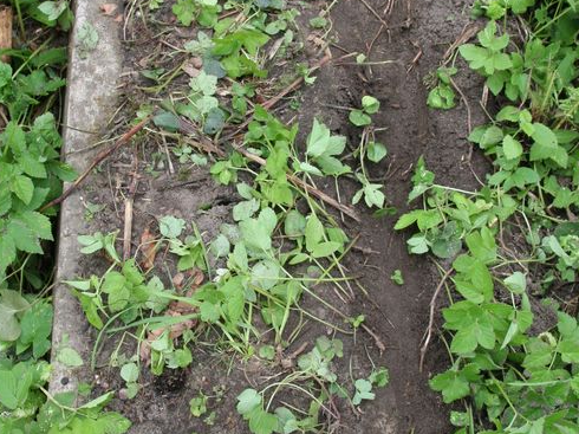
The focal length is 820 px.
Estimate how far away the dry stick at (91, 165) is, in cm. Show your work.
Edge pixels: (46, 210), (147, 116)
True size ≈ 41.8 cm
Size in the image = √((147 − 46)² + (210 − 116)²) = 138 px
Distance = focal length × true size / size in the image = 820 × 41.8 / 138 = 248.4 cm
